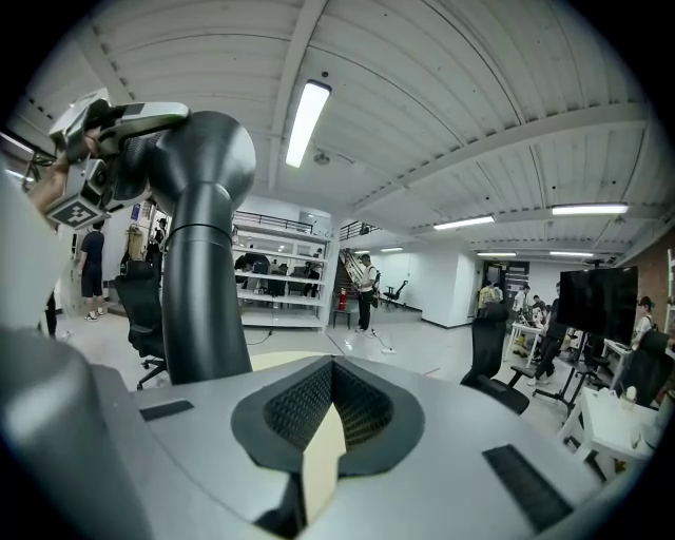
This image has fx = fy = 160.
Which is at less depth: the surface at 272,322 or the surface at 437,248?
The surface at 272,322
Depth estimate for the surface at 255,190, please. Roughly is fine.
Approx. 9 ft
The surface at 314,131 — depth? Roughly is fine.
Approx. 5 ft
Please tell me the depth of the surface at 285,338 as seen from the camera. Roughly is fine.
Approx. 9 ft
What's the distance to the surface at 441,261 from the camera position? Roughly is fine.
Approx. 14 ft
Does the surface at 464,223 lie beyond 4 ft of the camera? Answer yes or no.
Yes
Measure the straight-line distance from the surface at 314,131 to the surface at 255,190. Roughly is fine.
Approx. 6 ft
